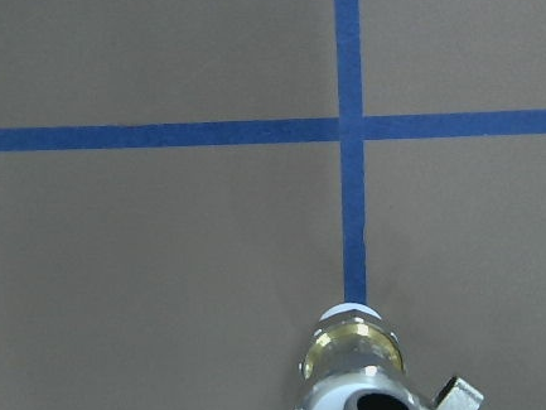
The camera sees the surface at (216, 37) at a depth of 24.3 centimeters.
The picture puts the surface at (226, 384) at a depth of 27.0 centimeters.
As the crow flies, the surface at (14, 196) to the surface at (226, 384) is 12.7 centimeters.
